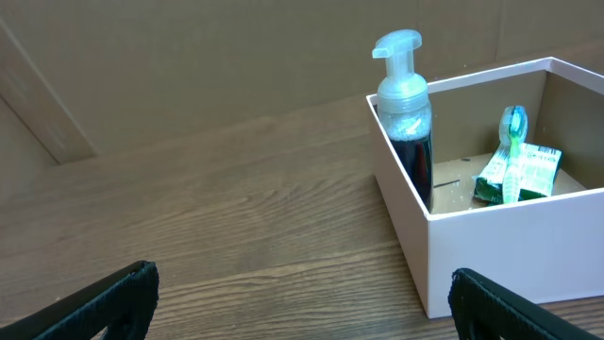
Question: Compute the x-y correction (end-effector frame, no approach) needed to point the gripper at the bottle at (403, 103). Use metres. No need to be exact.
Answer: Move 0.08 meters right and 0.01 meters up to align with the bottle at (403, 103).

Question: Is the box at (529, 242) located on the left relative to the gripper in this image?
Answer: nope

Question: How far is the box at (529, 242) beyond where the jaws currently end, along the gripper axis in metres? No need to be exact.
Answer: 0.07 meters along the approach axis.

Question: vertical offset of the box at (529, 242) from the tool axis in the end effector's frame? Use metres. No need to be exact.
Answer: The TCP, moving up or down in gripper coordinates to center on the box at (529, 242), needs to go 0.04 meters down.

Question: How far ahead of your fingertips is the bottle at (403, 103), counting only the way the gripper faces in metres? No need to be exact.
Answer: Roughly 0.18 meters ahead of the tips.

